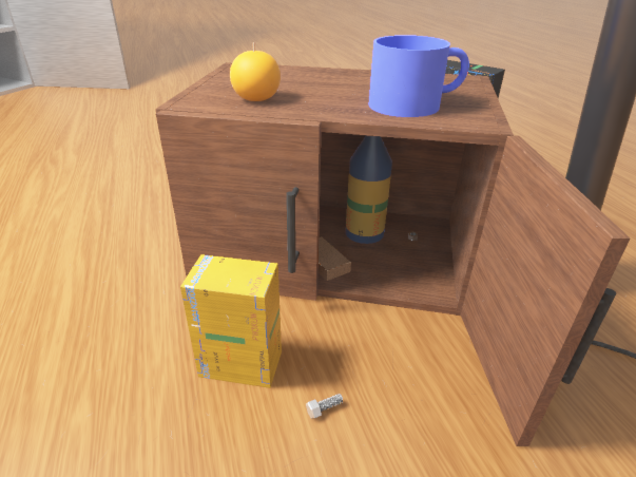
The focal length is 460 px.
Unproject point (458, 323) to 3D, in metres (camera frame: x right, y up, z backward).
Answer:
(0.202, -0.123, -0.666)

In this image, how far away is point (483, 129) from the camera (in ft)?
1.784

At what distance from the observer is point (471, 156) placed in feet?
2.348

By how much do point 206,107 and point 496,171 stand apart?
372mm

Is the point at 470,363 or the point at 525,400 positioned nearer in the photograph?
the point at 525,400

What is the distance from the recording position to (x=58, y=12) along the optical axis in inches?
59.55

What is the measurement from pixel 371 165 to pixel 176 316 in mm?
379

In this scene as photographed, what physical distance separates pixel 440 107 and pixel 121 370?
537 millimetres

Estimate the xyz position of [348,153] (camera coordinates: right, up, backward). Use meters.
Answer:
(0.056, 0.156, -0.855)

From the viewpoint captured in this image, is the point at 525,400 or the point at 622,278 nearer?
the point at 525,400

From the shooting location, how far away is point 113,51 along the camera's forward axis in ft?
5.140

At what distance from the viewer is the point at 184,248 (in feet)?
2.266

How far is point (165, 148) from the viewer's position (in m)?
0.603

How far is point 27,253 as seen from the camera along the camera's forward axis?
79.1 cm

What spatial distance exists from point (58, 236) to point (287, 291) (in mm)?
463

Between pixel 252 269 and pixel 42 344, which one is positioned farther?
pixel 42 344

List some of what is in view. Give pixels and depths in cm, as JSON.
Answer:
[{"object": "box", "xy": [234, 319], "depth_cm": 50.5}, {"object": "mug", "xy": [411, 74], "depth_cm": 54.9}, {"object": "bolt", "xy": [323, 405], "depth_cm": 52.7}]

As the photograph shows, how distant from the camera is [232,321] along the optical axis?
1.666 feet
